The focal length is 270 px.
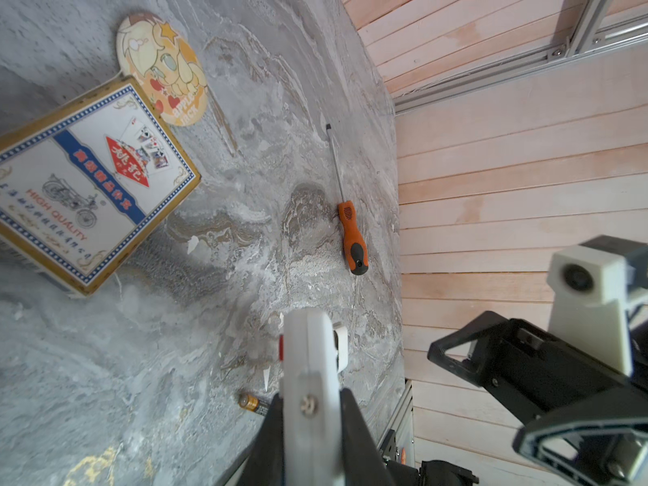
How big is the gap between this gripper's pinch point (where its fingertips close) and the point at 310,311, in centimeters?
3.6

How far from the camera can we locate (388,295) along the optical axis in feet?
1.984

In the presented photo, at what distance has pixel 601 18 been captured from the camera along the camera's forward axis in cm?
52.7

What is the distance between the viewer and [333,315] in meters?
0.366

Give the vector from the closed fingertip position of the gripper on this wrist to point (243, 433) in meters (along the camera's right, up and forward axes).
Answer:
(-0.060, -0.090, 0.120)

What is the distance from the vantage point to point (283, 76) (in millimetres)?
291

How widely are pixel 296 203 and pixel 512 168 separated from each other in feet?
2.070

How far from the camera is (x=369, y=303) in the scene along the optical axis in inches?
19.49

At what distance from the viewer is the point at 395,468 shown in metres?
0.462

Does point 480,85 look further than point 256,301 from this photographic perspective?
Yes

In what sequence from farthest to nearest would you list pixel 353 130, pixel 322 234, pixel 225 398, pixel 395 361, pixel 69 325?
pixel 395 361 > pixel 353 130 > pixel 322 234 > pixel 225 398 > pixel 69 325

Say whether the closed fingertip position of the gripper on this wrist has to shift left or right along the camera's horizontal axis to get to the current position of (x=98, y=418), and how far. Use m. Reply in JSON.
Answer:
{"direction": "left", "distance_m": 0.108}

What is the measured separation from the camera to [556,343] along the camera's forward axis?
0.738ft

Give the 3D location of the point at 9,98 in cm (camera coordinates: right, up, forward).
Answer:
(-13.3, 5.7, 11.0)

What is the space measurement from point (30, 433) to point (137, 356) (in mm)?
47

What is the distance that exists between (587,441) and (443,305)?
23.14 inches

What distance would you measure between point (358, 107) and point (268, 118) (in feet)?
0.910

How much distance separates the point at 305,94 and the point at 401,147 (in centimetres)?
53.8

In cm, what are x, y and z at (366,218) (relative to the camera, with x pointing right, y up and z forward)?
(7.5, 3.9, 50.0)

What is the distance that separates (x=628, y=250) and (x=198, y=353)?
0.289 metres

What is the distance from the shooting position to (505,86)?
69.1cm

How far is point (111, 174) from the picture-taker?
126mm

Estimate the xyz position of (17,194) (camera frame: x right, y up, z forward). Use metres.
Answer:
(-0.116, 0.017, 0.098)

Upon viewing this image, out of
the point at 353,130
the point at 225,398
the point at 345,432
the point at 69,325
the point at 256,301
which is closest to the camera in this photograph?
the point at 345,432

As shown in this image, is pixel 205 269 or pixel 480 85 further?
pixel 480 85

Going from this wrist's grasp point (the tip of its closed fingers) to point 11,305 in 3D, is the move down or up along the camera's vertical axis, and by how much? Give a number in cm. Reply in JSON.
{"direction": "up", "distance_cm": 2.9}

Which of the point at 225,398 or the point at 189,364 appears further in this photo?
the point at 225,398
